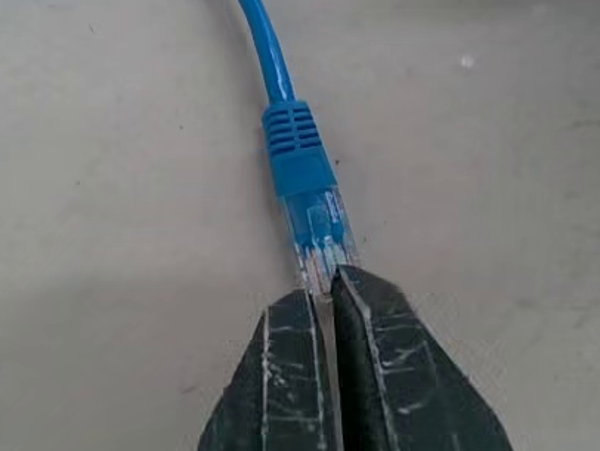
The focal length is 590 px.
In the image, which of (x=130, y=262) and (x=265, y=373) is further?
(x=130, y=262)

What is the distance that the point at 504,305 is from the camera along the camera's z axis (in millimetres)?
108

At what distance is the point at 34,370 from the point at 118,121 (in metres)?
0.057

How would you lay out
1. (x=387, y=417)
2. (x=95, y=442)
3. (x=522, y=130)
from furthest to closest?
(x=522, y=130), (x=95, y=442), (x=387, y=417)

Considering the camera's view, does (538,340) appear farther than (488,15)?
No

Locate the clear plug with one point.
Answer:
[311, 228]

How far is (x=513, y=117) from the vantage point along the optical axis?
0.412ft

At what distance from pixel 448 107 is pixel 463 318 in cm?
4.7

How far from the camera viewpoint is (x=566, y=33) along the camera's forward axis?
0.444 ft

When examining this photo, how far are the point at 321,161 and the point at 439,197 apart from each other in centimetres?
2.4

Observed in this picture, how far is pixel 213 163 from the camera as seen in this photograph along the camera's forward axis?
0.123 m

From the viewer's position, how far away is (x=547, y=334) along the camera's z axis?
4.15 inches

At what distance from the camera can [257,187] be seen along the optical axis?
0.120m

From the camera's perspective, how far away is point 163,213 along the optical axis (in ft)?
0.389

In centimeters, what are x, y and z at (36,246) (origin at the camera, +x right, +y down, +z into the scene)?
(-5.4, 0.4, 11.7)

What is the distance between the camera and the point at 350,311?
83mm

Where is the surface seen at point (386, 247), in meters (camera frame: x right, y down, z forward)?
(0.016, 0.004, 0.113)

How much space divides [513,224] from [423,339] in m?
0.051
